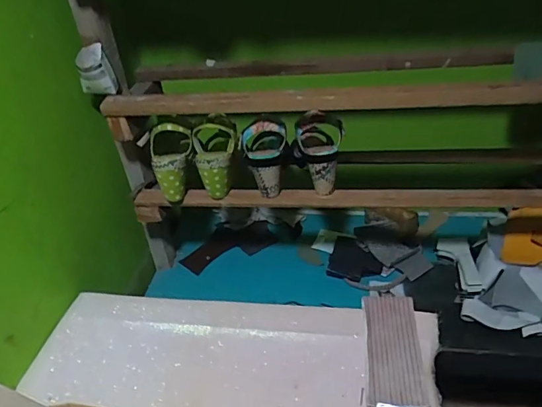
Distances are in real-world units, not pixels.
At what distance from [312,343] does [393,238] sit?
1.472 ft

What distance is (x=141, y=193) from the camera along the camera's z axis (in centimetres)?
88.3

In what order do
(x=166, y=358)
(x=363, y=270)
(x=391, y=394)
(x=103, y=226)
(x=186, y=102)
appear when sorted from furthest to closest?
(x=363, y=270) > (x=103, y=226) > (x=186, y=102) > (x=166, y=358) > (x=391, y=394)

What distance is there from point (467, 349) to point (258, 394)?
1.369ft

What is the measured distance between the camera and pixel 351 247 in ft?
3.433

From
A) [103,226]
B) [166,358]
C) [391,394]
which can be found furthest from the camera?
[103,226]

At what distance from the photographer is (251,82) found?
2.908 ft

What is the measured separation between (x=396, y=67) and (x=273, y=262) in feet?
1.663

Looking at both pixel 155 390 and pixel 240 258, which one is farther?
pixel 240 258

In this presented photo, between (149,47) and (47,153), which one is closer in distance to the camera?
(47,153)

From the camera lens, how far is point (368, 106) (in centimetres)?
73.7

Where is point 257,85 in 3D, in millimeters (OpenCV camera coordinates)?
(-27, -235, 903)

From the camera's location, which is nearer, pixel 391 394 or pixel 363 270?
pixel 391 394

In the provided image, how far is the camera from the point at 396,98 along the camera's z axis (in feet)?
2.326

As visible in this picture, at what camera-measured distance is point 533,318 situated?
0.847 meters

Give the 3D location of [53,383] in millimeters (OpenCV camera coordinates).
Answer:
(-328, 272, 683)

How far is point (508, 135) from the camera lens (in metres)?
0.929

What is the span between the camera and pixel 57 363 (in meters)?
0.710

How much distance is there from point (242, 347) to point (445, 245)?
554 mm

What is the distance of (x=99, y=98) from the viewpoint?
0.835 m

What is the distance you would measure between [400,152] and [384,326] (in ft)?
1.397

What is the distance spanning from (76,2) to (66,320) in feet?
1.747

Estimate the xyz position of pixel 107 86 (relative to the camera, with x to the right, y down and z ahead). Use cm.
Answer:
(-28.8, -20.5, 79.7)
